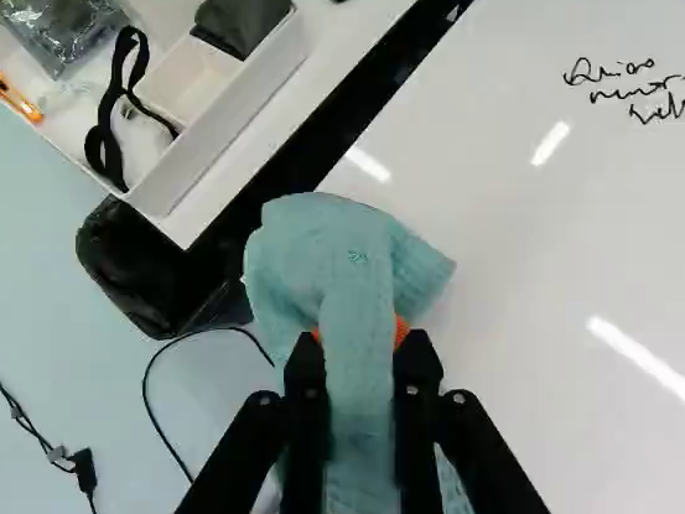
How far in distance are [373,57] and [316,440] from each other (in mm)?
365

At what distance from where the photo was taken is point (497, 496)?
0.273 feet

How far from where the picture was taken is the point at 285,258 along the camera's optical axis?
15.9cm

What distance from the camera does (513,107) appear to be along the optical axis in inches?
9.49

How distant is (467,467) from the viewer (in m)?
0.102

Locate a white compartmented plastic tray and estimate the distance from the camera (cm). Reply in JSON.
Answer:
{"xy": [223, 121], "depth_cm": 28.9}

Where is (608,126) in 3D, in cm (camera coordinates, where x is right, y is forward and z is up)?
(21.7, 23.0, 10.6)

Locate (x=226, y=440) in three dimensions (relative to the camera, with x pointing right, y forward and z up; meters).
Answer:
(-0.043, 0.107, -0.068)

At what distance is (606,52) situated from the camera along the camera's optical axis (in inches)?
9.82

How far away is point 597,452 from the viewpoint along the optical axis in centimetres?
16.5

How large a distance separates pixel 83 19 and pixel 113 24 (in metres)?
0.028

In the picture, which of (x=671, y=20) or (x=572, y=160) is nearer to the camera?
(x=572, y=160)

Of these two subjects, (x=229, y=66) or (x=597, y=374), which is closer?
(x=597, y=374)

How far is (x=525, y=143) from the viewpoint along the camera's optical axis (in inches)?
9.10

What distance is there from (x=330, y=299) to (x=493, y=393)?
0.134 metres

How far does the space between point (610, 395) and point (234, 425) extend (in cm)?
22.7

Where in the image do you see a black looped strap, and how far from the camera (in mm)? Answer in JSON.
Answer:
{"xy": [105, 121], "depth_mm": 312}

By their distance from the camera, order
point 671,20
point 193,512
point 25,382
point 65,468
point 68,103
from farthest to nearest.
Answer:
point 25,382, point 65,468, point 68,103, point 671,20, point 193,512

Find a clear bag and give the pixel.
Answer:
[61,17]

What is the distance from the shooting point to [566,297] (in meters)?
0.195
